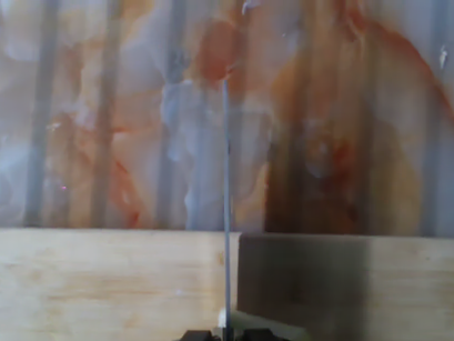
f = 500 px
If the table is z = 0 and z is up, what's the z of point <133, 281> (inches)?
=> 0.7 in
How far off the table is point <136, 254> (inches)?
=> 0.7 in
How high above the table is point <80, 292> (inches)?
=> 0.7 in
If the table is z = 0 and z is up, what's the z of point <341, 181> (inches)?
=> 0.0 in
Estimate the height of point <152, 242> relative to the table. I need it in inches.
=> 0.7 in
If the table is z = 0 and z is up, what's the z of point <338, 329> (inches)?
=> 0.7 in
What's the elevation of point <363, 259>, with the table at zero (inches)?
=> 0.7 in
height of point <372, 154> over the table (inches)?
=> 0.0 in
